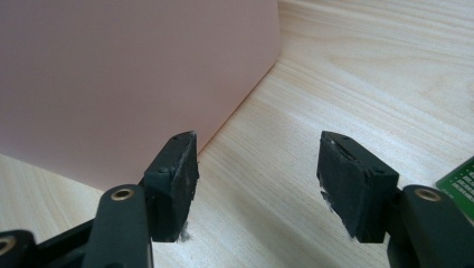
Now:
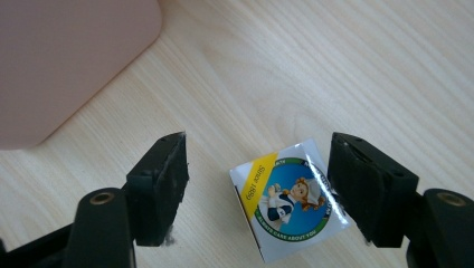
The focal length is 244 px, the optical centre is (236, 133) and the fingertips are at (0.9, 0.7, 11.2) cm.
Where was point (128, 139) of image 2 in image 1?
[267, 169]
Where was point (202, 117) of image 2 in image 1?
[359, 125]
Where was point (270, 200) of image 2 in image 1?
out of view
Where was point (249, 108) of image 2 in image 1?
[420, 102]
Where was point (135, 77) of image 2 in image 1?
[261, 102]
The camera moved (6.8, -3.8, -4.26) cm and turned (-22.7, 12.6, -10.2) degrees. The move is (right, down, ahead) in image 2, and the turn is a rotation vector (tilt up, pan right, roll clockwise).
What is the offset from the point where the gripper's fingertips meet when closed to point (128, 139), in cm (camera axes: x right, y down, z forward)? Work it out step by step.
In image 1: (267, 169)
Lens distortion: small
With the camera's turn undone = (267, 169) rotated by (22.7, -12.6, 10.2) degrees = (215, 71)
Shift in x = 215 - 128 = 87 px
Pixels from centre = 215 - 236 = -21 px
Depth = (focal length × move right - pixels from centre × move ahead) / shift = (244 × 6.8 - (-21) × (-4.26)) / 87 = (1659.2 - 89.46) / 87 = 1569.74 / 87 = 18.0 cm
Right of the camera = (x - centre x) × depth / focal length = (128 - 236) × 18.0 / 244 = -8.0 cm
Down from the camera = (y - centre y) × depth / focal length = (139 - 133) × 18.0 / 244 = 0.4 cm
From the fingertips = (right, down, depth) - fingertips = (-8.0, 0.4, 18.0) - (0.9, 0.7, 11.2) = (-8.9, -0.3, 6.8) cm
Would the fingertips close on that exact spot? no
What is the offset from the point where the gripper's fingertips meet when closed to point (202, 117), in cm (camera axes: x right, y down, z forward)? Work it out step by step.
In image 1: (359, 125)
Lens distortion: small
With the camera's turn undone = (359, 125) rotated by (22.7, -12.6, 10.2) degrees = (312, 45)
Shift in x = 312 - 202 = 110 px
Pixels from centre = 312 - 236 = 76 px
Depth = (focal length × move right - pixels from centre × move ahead) / shift = (244 × 6.8 - 76 × (-4.26)) / 110 = (1659.2 - (-323.76)) / 110 = 1982.96 / 110 = 18.0 cm
Right of the camera = (x - centre x) × depth / focal length = (202 - 236) × 18.0 / 244 = -2.5 cm
Down from the camera = (y - centre y) × depth / focal length = (117 - 133) × 18.0 / 244 = -1.2 cm
From the fingertips = (right, down, depth) - fingertips = (-2.5, -1.2, 18.0) - (0.9, 0.7, 11.2) = (-3.4, -1.9, 6.8) cm
Would the fingertips close on that exact spot? no
